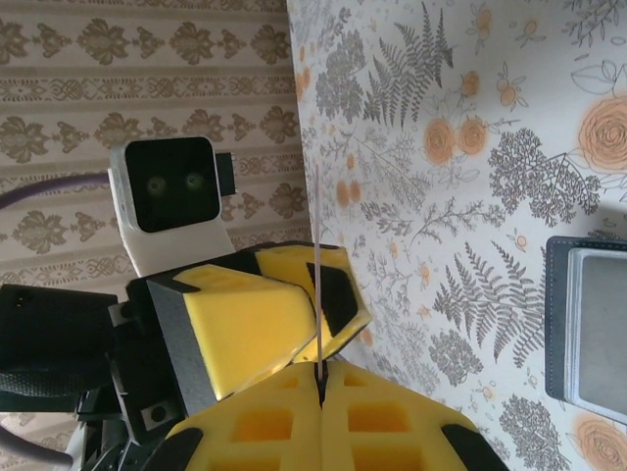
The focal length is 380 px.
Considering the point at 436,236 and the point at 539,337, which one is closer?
the point at 539,337

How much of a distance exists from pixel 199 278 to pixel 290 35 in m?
0.605

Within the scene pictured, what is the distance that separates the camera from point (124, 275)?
2.093 feet

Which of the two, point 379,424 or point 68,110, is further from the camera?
point 68,110

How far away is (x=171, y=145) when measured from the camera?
0.577 feet

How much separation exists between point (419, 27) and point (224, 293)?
0.323 metres

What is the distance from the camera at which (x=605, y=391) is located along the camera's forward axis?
0.696 ft

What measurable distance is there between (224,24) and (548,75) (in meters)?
0.582

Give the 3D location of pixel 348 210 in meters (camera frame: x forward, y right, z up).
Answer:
(0.535, 0.044, 0.034)

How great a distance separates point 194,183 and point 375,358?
417 mm

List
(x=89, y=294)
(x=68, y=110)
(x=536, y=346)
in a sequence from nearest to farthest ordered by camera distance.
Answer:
(x=89, y=294) → (x=536, y=346) → (x=68, y=110)

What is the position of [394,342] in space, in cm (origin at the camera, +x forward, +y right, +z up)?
(46.9, 9.6, -13.2)

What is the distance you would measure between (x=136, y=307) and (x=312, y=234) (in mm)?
576

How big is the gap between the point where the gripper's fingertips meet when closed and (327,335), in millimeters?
48

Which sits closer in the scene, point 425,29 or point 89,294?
point 89,294

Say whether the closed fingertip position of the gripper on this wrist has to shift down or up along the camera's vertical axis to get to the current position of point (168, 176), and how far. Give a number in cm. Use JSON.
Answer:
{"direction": "up", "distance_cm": 6.3}

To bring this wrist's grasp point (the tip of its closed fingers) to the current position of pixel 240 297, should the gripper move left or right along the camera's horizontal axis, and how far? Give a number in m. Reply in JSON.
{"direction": "left", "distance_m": 0.024}

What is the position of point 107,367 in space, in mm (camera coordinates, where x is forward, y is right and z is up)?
(213, -117, -74)

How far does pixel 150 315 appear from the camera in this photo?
16.2 cm

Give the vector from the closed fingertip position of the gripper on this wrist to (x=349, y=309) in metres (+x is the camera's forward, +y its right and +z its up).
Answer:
(0.038, 0.010, 0.010)

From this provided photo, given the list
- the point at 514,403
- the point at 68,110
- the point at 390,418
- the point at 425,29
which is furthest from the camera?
the point at 68,110

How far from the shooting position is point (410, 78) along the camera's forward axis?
0.361m

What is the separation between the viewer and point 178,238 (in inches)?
7.20

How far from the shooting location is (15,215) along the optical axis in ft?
1.880

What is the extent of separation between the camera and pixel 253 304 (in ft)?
0.376

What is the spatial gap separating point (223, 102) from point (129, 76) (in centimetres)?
15.2

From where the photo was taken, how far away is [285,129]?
28.21 inches
